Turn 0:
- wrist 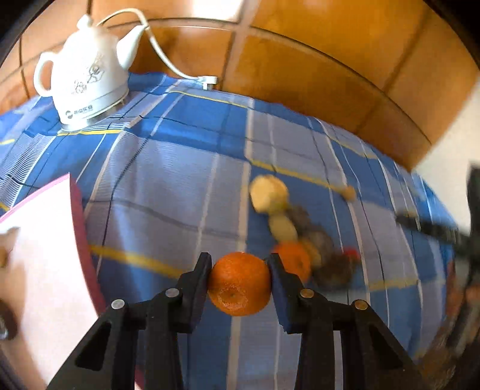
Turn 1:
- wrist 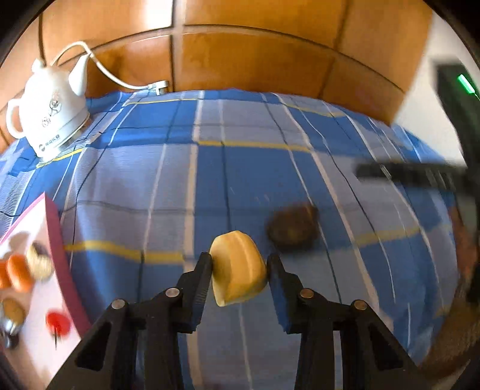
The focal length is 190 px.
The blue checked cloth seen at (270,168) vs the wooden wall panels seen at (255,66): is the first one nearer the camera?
yes
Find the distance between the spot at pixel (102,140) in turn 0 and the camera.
I'd estimate 19.0 centimeters.
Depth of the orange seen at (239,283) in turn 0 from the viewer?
8.5 centimeters.
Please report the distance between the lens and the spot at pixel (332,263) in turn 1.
I'd estimate 15.9 centimeters.
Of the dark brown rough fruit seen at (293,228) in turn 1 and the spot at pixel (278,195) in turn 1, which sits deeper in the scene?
The spot at pixel (278,195) in turn 1 is the farther one.
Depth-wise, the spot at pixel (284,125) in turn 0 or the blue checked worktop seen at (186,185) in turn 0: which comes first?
Closer: the blue checked worktop seen at (186,185) in turn 0
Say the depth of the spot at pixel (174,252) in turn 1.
The spot at pixel (174,252) in turn 1 sits about 14.8 centimeters away.
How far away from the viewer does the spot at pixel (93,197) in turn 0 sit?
About 15.1 centimeters.
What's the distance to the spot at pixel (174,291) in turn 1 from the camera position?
About 7.4 centimeters from the camera.
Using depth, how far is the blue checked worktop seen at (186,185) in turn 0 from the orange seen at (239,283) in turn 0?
My estimate is 13.4 centimeters.
